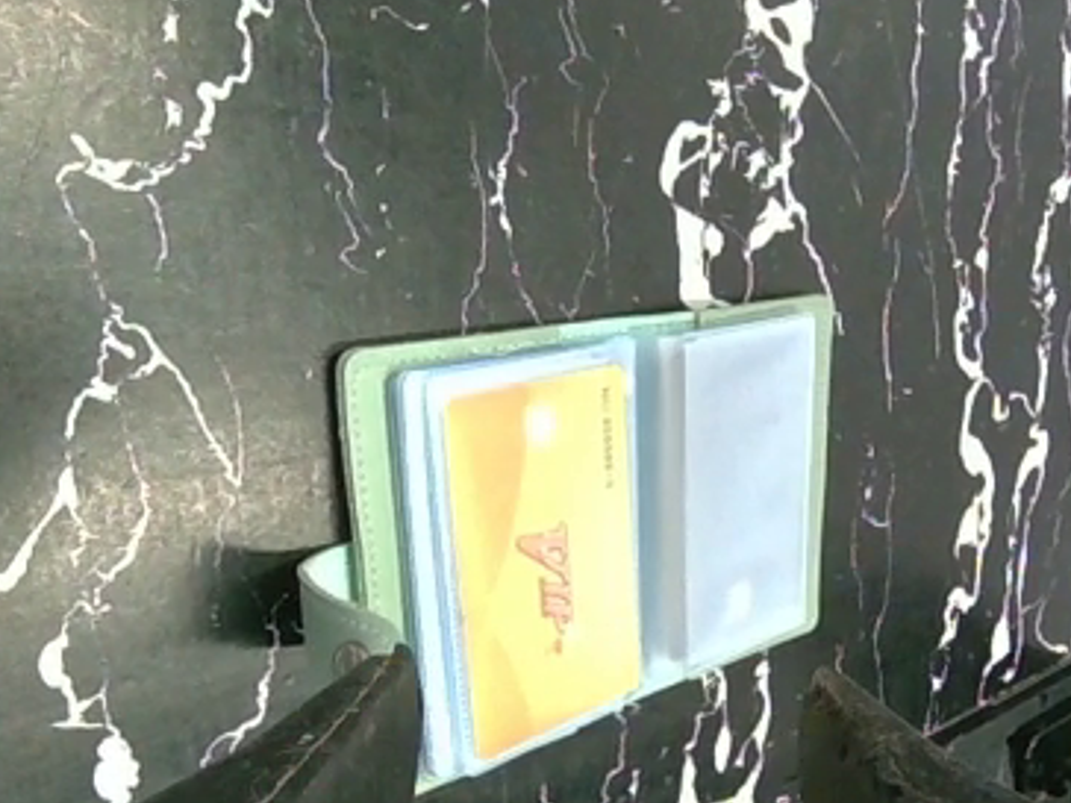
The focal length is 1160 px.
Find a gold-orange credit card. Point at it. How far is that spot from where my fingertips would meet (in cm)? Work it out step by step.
Where the fingertips would meet: at (603, 679), depth ≈ 14.9 cm
Gold-orange credit card: at (536, 451), depth ≈ 26.3 cm
Ahead = object depth - fingertip depth = 26.3 - 14.9 = 11.4 cm
Right of the fingertips ≈ -1.7 cm
Down from the fingertips ≈ -3.7 cm
Distance = √(ahead² + right² + down²) = √(11.4² + (-1.7)² + (-3.7)²) = 12.1 cm
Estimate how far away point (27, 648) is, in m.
0.21
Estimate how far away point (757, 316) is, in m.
0.31
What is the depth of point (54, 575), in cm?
20.9
